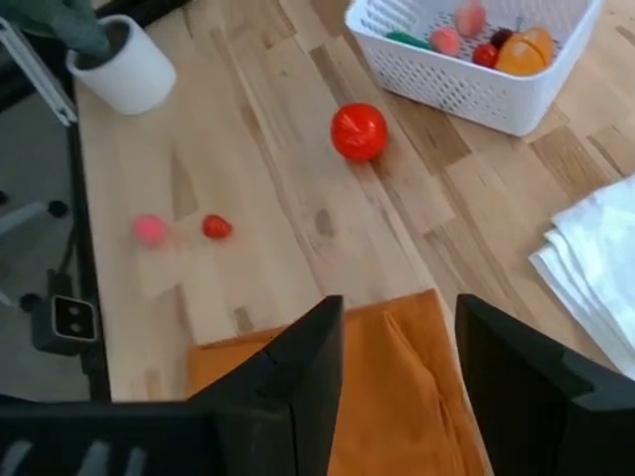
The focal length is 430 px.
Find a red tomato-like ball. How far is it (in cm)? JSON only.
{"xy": [359, 124], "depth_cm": 39.5}
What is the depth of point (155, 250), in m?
0.452
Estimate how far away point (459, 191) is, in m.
0.386
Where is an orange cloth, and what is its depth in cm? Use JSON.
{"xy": [405, 431], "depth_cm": 31.2}
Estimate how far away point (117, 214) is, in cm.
48.8
